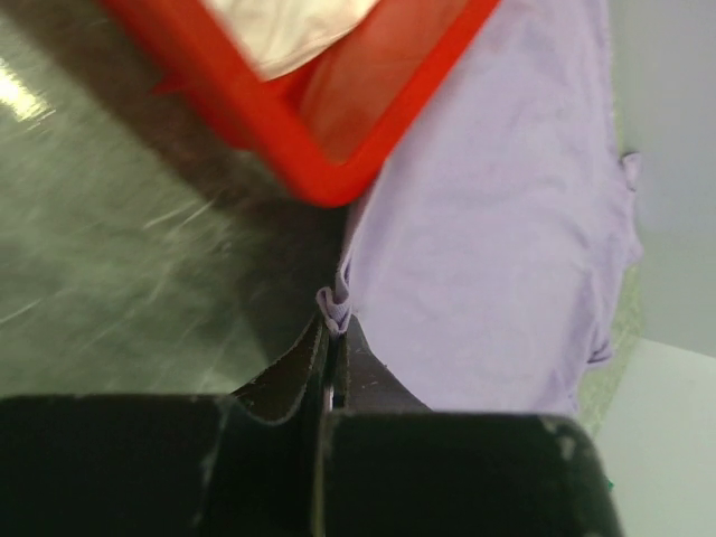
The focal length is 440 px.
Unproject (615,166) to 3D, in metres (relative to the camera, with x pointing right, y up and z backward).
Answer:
(0.328, 0.133, -0.549)

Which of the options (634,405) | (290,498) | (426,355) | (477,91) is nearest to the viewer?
(290,498)

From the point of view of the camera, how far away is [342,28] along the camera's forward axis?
209 millimetres

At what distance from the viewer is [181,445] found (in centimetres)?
3.2

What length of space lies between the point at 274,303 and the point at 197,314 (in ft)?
0.145

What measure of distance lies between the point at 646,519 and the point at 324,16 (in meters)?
0.933

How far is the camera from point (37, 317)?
0.167 meters

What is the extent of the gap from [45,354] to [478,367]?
1.145ft

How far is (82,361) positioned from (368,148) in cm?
14.7

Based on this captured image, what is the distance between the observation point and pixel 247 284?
228 millimetres

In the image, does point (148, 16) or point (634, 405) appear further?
point (634, 405)

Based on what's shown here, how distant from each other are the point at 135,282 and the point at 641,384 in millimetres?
984

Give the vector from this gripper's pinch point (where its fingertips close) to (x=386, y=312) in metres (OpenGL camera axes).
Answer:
(0.027, -0.011, -0.159)

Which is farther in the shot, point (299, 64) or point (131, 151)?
point (299, 64)

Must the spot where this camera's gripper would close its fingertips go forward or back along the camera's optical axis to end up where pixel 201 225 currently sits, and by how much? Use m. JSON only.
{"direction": "forward", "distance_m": 0.054}

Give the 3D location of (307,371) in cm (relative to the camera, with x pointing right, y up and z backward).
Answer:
(-1.0, -2.1, -9.3)

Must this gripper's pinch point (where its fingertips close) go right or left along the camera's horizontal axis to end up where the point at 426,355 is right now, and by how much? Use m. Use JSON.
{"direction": "right", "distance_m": 0.063}

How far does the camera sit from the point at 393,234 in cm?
29.1

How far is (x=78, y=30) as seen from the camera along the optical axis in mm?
156

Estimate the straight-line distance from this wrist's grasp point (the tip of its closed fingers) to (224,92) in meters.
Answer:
0.079

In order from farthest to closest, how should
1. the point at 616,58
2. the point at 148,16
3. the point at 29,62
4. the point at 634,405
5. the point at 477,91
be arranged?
1. the point at 634,405
2. the point at 616,58
3. the point at 477,91
4. the point at 29,62
5. the point at 148,16

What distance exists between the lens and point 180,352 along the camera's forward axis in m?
0.211

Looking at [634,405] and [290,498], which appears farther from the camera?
[634,405]

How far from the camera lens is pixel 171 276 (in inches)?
7.86

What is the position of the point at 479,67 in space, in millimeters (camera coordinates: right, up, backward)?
(91, 151, -323)

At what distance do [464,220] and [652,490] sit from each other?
0.743m

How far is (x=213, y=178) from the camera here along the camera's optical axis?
0.203 meters
